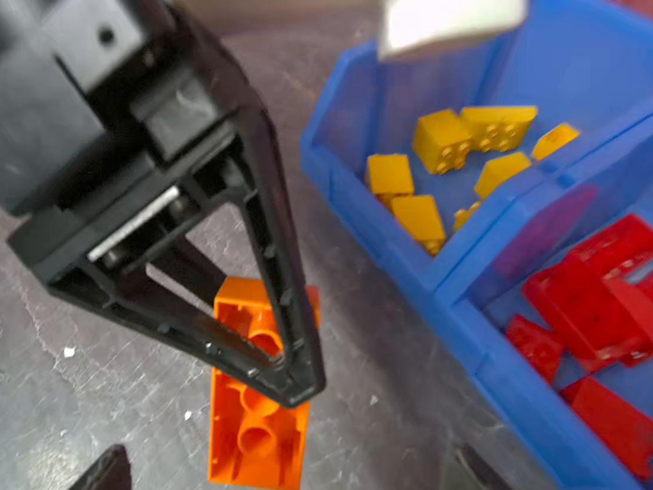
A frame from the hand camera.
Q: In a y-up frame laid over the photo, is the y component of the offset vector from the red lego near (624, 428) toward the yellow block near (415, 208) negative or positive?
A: positive
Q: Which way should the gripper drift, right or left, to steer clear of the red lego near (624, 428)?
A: left
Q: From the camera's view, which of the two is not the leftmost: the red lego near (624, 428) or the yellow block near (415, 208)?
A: the red lego
